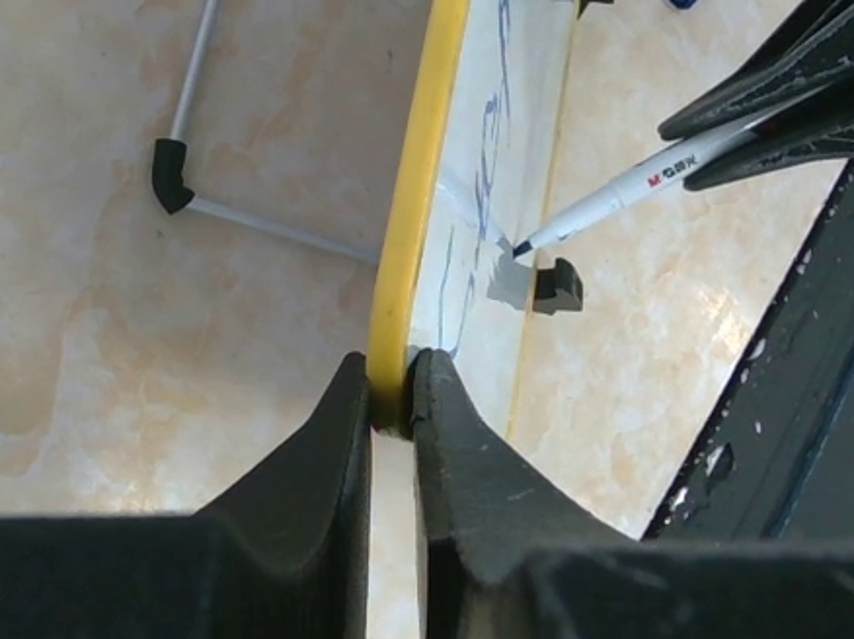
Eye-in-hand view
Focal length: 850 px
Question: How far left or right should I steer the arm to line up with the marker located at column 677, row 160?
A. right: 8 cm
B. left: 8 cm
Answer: A. right: 8 cm

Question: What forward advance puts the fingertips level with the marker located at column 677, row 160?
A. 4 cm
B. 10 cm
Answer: B. 10 cm

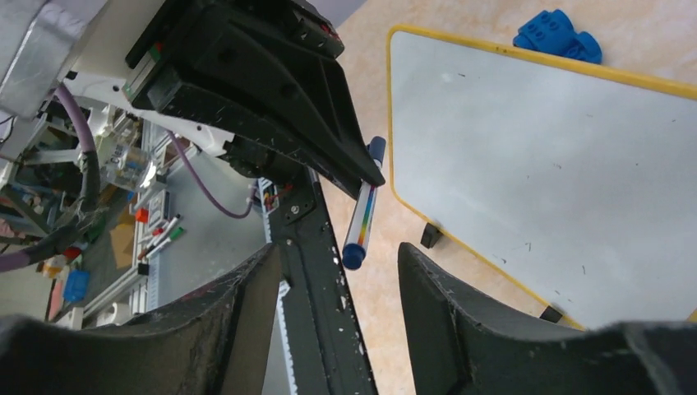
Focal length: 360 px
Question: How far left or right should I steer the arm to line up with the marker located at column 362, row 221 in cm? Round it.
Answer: Right: 1 cm.

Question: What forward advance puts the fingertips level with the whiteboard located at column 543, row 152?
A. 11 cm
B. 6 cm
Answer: A. 11 cm

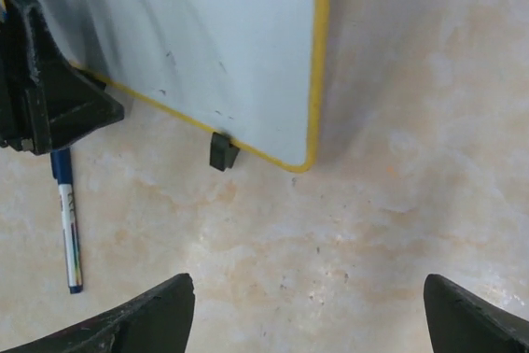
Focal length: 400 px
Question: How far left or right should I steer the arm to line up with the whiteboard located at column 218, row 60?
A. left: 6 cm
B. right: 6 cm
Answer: A. left: 6 cm

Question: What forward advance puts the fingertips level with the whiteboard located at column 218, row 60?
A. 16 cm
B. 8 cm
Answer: A. 16 cm

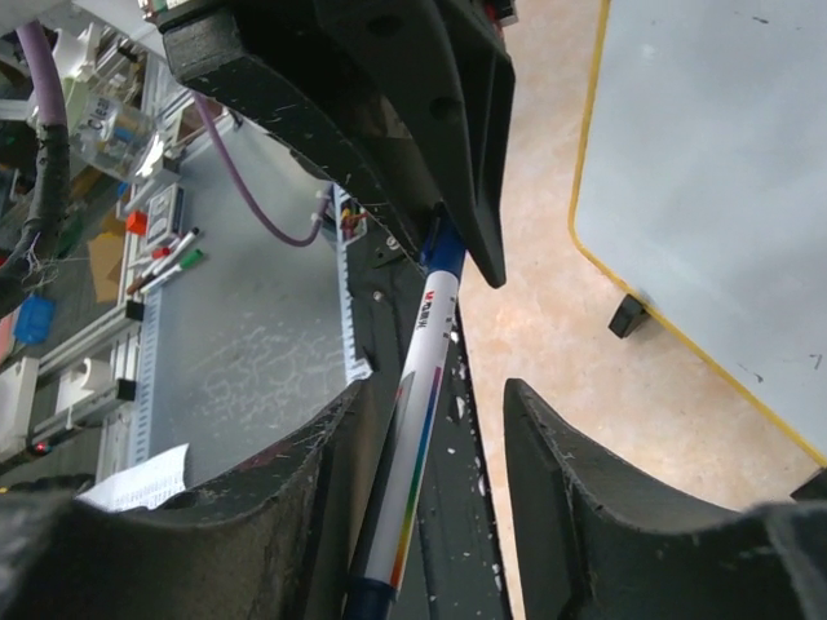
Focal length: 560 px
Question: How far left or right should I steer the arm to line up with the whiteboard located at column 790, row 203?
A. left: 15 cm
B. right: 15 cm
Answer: B. right: 15 cm

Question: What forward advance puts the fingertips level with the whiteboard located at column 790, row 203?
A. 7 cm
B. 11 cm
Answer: B. 11 cm

